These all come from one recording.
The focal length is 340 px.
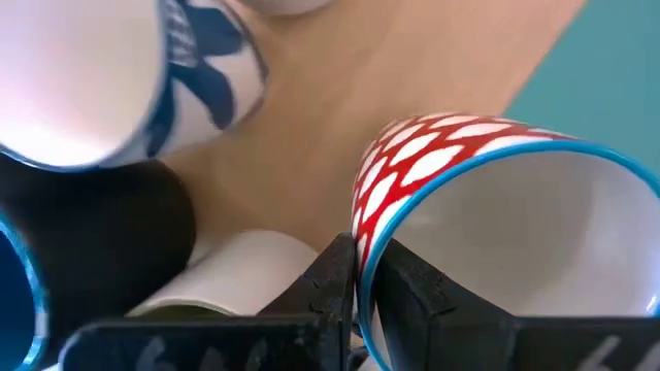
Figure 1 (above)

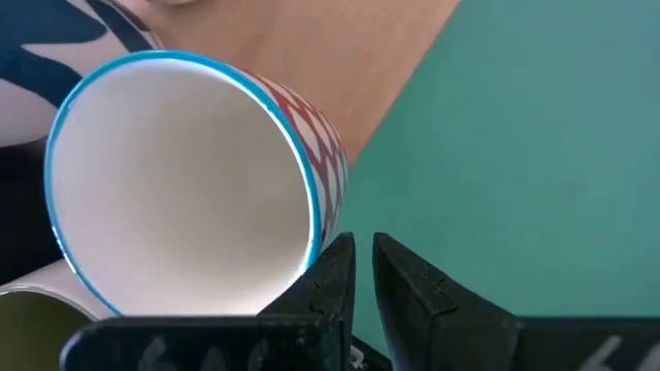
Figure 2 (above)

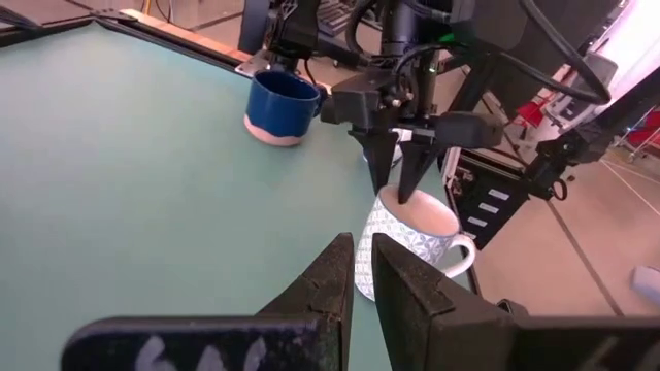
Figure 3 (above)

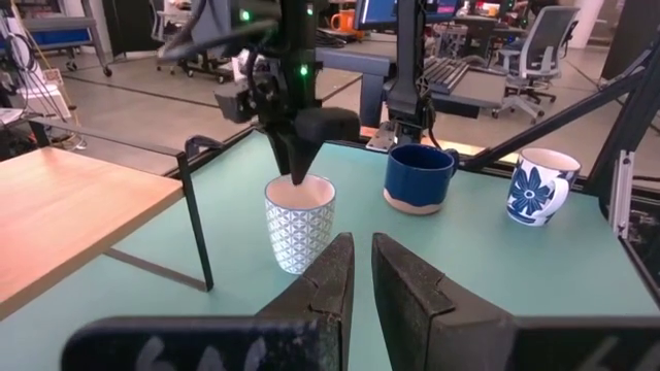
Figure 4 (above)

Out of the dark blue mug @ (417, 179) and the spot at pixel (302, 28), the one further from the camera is the dark blue mug @ (417, 179).
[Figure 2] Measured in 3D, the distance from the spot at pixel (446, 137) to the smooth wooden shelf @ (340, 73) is 16.5 cm.
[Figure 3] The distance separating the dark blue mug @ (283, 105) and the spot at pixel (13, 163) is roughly 31.0 cm.
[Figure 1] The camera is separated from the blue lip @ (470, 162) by 7.6 cm.
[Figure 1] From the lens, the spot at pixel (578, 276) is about 11.5 cm away.
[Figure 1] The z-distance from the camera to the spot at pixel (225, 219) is 21.9 cm.
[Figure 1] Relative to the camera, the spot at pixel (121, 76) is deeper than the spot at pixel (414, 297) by 3.3 cm.
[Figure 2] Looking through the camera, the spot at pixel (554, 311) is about 32.1 cm away.
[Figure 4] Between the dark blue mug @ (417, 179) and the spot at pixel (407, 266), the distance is 45.1 cm.
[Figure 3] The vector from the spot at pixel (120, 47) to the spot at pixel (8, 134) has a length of 31.9 cm.
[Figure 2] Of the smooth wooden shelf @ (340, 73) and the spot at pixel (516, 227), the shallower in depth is the smooth wooden shelf @ (340, 73).
